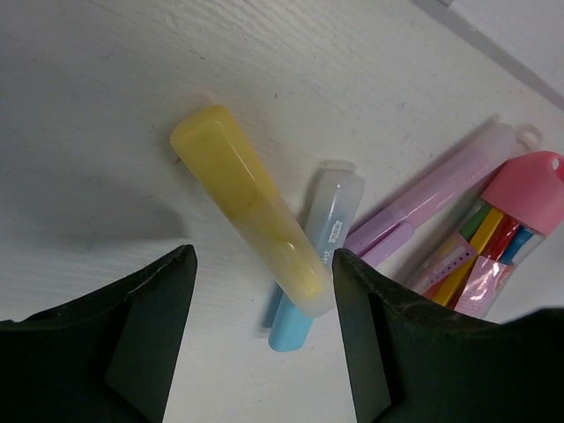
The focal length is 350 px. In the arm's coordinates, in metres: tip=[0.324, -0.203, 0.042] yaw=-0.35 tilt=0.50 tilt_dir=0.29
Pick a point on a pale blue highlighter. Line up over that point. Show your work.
Pale blue highlighter: at (339, 191)
Spot straight below the gripper: (261, 251)
Error right in the picture ≈ 0.043 m
Error up in the picture ≈ 0.016 m
Picture right, in the arm's axes = (cos(yaw), sin(yaw)) = (cos(-0.35), sin(-0.35)) = (0.939, -0.343)
Picture up, in the arm's axes = (-sin(yaw), cos(yaw)) = (0.343, 0.939)
Move = error right × picture right + error up × picture up = 0.043 × (0.939, -0.343) + 0.016 × (0.343, 0.939) = (0.046, 0.000) m
Target = tip + move = (0.324, -0.203) + (0.046, 0.000) = (0.370, -0.203) m
Length of the move = √(0.046² + 0.000²) = 0.046 m
Lined up before moving (within 0.02 m)? 0.046 ≥ 0.02, so no
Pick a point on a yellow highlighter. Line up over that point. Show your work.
Yellow highlighter: at (210, 143)
Spot straight below the gripper: (261, 251)
Error right in the picture ≈ -0.017 m
Error up in the picture ≈ 0.051 m
Picture right, in the arm's axes = (cos(yaw), sin(yaw)) = (cos(-0.35), sin(-0.35)) = (0.939, -0.343)
Picture up, in the arm's axes = (-sin(yaw), cos(yaw)) = (0.343, 0.939)
Move = error right × picture right + error up × picture up = -0.017 × (0.939, -0.343) + 0.051 × (0.343, 0.939) = (0.002, 0.054) m
Target = tip + move = (0.324, -0.203) + (0.002, 0.054) = (0.326, -0.149) m
Length of the move = √(0.002² + 0.054²) = 0.054 m
Lined up before moving (within 0.02 m)? 0.054 ≥ 0.02, so no
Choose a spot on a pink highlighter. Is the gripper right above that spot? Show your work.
Pink highlighter: at (389, 229)
Spot straight below the gripper: (261, 251)
Error right in the picture ≈ 0.078 m
Error up in the picture ≈ -0.016 m, ignoring height (the point only appears above the landing spot because of the viewpoint)
Picture right, in the arm's axes = (cos(yaw), sin(yaw)) = (cos(-0.35), sin(-0.35)) = (0.939, -0.343)
Picture up, in the arm's axes = (-sin(yaw), cos(yaw)) = (0.343, 0.939)
Move = error right × picture right + error up × picture up = 0.078 × (0.939, -0.343) + (-0.016) × (0.343, 0.939) = (0.068, -0.042) m
Target = tip + move = (0.324, -0.203) + (0.068, -0.042) = (0.392, -0.245) m
Length of the move = √(0.068² + (-0.042)²) = 0.080 m
Lined up (within 0.02 m)? 0.080 ≥ 0.02, so no
